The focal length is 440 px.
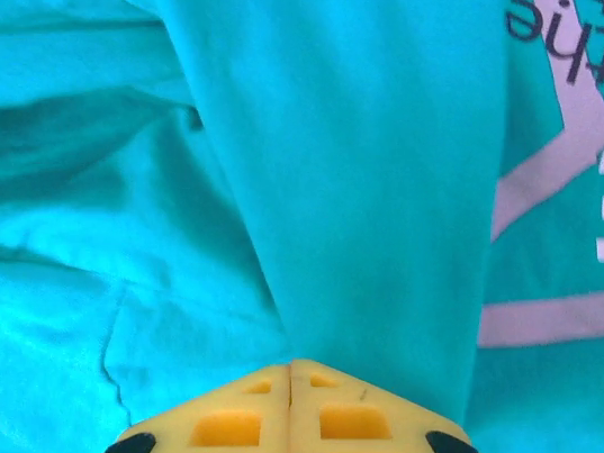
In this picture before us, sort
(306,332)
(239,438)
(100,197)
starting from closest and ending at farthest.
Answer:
1. (239,438)
2. (306,332)
3. (100,197)

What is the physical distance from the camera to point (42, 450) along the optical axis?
14.4cm

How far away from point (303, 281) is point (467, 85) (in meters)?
0.066

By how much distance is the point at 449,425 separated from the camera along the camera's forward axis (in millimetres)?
67

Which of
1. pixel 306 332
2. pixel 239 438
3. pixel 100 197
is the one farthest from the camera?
pixel 100 197

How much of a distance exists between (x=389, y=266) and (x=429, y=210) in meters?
0.018

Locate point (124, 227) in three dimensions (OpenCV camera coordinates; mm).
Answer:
(-53, 0, 128)

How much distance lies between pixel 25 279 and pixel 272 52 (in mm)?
103

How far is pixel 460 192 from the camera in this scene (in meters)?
0.116

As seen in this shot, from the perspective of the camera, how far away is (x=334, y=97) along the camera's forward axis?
0.370 feet

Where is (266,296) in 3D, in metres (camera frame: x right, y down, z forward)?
(-0.010, 0.019, 0.122)

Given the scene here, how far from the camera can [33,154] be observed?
134 mm

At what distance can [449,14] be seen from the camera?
0.376 ft

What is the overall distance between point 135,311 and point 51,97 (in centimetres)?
7.0

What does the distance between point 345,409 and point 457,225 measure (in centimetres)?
6.2

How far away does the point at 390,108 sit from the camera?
11.4cm

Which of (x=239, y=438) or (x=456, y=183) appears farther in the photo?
(x=456, y=183)

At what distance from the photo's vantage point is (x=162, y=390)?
0.133 metres

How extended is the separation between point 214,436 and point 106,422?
8.3cm

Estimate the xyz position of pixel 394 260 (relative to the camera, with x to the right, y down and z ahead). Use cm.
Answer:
(2.4, 0.9, 11.4)

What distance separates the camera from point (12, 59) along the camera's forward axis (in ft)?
0.391

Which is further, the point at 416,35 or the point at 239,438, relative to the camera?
the point at 416,35
